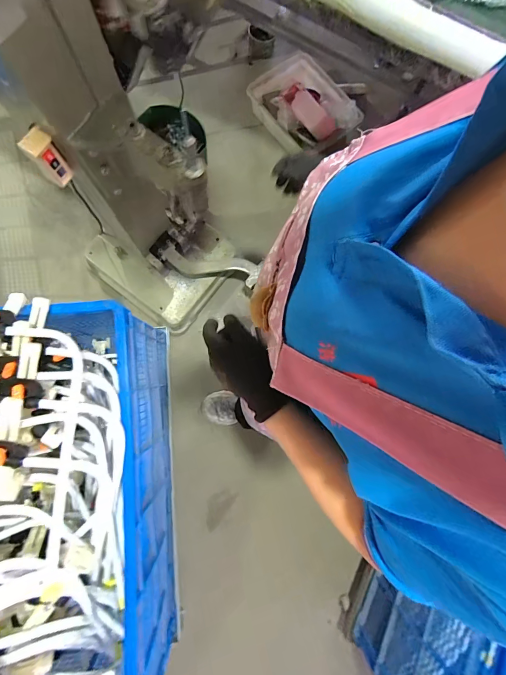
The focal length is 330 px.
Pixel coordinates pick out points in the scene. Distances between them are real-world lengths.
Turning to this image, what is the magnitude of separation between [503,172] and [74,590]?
95.0 centimetres

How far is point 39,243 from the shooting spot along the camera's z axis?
144.9cm

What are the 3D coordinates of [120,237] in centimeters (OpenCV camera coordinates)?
(-54.4, -42.0, 127.2)

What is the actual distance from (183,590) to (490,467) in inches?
57.36

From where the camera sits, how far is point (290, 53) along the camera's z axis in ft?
5.507

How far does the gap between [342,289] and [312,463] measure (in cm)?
22.1

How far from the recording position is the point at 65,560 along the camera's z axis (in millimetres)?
695

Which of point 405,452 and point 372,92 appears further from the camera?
point 372,92

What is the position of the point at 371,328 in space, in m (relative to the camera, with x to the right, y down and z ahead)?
(0.071, -0.007, 0.205)

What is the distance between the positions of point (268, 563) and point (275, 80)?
2.233 m

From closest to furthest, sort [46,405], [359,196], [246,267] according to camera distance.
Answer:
[359,196] → [46,405] → [246,267]

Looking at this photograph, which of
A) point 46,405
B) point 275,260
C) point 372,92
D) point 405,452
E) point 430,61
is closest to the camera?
point 405,452

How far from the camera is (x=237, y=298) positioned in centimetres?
146.2

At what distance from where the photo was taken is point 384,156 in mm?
248

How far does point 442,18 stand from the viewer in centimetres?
67.5

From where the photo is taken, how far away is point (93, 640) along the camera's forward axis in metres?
0.773

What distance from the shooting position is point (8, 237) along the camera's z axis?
140.2 centimetres

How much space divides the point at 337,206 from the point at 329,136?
1553mm

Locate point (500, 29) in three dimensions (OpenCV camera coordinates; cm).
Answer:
(52.0, -65.4, 66.2)

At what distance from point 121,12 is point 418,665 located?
1441mm

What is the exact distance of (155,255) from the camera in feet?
4.032

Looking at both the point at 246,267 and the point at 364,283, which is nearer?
the point at 364,283

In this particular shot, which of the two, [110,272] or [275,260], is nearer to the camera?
[275,260]
